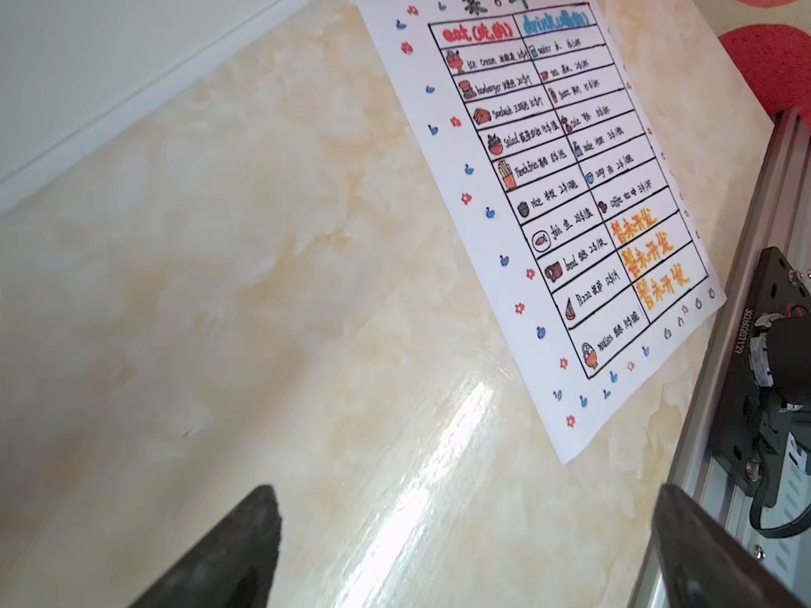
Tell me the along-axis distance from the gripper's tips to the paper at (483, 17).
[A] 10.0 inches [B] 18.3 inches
[A]
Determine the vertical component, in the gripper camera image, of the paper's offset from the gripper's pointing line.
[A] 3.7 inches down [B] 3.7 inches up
[B]
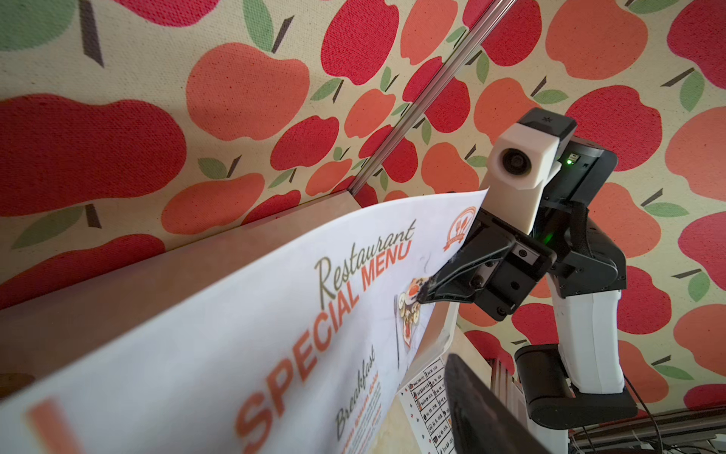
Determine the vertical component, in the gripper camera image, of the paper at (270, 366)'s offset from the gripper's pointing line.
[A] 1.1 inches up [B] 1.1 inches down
[A]
